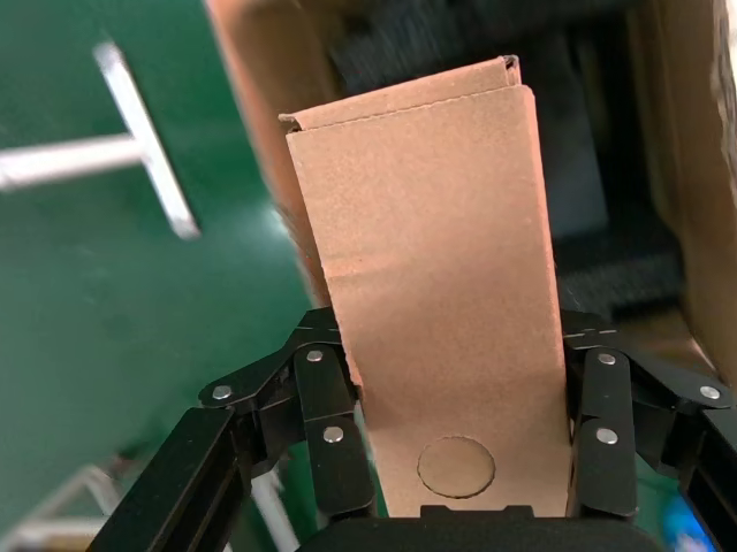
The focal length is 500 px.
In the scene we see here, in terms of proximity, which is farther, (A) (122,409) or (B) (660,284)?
(A) (122,409)

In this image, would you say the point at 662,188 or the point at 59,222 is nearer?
the point at 662,188

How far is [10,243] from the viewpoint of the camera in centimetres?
190.4

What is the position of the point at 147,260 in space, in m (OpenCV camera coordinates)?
(-0.746, -0.052, 1.768)

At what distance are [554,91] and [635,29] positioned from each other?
3.33 inches

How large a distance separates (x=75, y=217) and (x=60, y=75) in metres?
0.45

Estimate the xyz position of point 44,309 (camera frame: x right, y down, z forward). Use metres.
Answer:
(-1.225, 0.130, 1.993)

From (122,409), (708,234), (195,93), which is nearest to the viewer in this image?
(708,234)

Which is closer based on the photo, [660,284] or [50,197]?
[660,284]

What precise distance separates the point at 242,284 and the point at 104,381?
820 millimetres

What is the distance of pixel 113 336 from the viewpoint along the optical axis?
6.422 ft

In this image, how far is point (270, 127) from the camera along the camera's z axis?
0.36 metres

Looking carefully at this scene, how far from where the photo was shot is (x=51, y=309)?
1.98 m

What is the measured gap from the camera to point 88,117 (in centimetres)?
163.3

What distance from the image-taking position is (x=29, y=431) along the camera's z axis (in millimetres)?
2267

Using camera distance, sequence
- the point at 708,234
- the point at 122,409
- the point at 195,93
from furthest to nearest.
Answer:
the point at 122,409
the point at 195,93
the point at 708,234

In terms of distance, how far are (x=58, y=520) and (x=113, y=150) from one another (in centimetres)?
118.0

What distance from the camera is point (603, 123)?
0.49 m

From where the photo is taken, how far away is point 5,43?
5.274 ft

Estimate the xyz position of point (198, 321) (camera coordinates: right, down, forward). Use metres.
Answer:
(-0.594, 0.162, 1.818)

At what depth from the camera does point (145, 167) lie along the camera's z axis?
1608 mm

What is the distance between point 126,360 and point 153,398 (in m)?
0.18

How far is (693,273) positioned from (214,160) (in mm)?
1395
